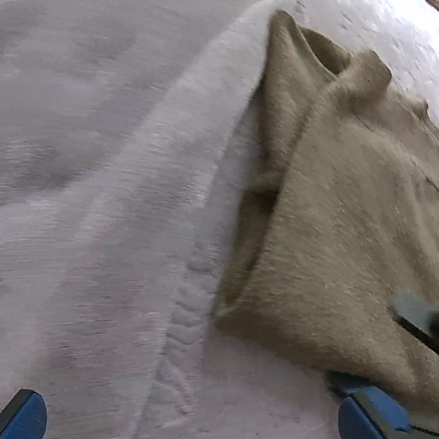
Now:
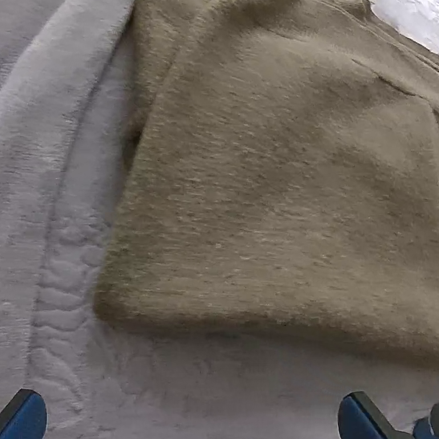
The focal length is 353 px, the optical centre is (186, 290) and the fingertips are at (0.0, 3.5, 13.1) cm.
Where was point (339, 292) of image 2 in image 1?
[378, 343]
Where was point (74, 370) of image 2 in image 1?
[188, 378]
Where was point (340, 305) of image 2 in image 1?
[377, 352]
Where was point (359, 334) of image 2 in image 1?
[388, 376]
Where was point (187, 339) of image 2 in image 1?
[278, 365]
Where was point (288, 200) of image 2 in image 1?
[362, 266]
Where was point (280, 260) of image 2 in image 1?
[350, 314]
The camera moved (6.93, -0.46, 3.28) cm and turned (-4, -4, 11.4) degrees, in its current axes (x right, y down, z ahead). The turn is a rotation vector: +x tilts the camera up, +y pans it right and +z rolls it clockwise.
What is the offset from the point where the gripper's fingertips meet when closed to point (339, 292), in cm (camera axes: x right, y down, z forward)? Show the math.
Same point in image 1: (378, 343)
Lens distortion: too large to triangulate
Estimated depth ≈ 16.1 cm
Right of the camera ≈ 7.5 cm
Down from the camera ≈ 0.1 cm
From the fingertips = (right, down, depth) − fingertips = (7.5, 0.1, 16.1) − (0.0, 3.5, 13.1) = (7.5, -3.4, 3.0) cm
Is that point where the fingertips would close? no
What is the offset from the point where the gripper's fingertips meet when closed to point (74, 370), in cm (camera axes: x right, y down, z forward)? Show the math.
Same point in image 1: (188, 378)
Lens distortion: small
With the camera's turn undone = (188, 378) rotated by (4, 4, -11.4) degrees = (227, 348)
Shift in x = 227 − 74 = 153 px
Pixels from centre = 227 − 186 = 41 px
Depth = (focal length × move right − pixels from centre × move ahead) ÷ shift = (353 × 6.93 − 41 × 3.28) ÷ 153 = (2446.29 − 134.48) ÷ 153 = 2311.81 ÷ 153 = 15.1 cm
Right of the camera ≈ -5.1 cm
Down from the camera ≈ 3.6 cm
From the fingertips = (right, down, depth) − fingertips = (-5.1, 3.6, 15.1) − (0.0, 3.5, 13.1) = (-5.1, 0.1, 2.0) cm
Is that point where the fingertips would close? no
